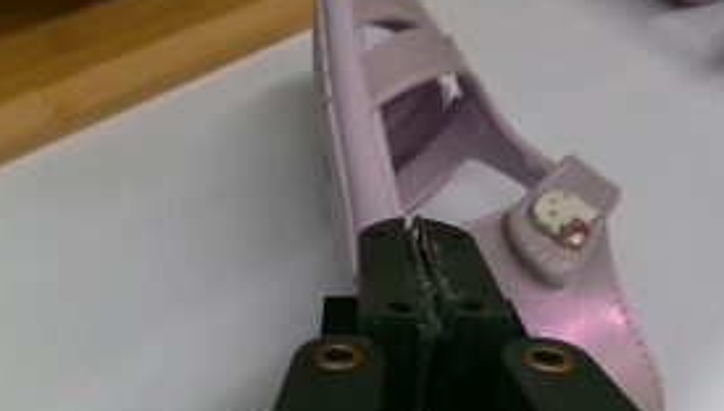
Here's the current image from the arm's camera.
Input: The spot at pixel x=201, y=140 or the spot at pixel x=348, y=385: which one is farther away from the camera? Answer in JSON.
Output: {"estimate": "spot at pixel x=201, y=140"}
Input: Find the depth of the spot at pixel x=517, y=98. (in cm) Answer in JSON.
Output: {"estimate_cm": 24.3}
Input: depth check: the spot at pixel x=546, y=143 beyond the spot at pixel x=525, y=378? Answer in JSON.
Output: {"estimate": true}
Input: distance camera the spot at pixel x=377, y=225
(in cm) Answer in JSON.
Output: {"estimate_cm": 11.2}
Input: Need depth of the spot at pixel x=527, y=101 from the camera. (in cm) Answer in JSON.
Output: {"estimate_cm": 24.2}
Input: Tell me the distance between the spot at pixel x=348, y=385 and the spot at pixel x=517, y=98. (in cm) Answer in JSON.
Output: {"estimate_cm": 20.0}
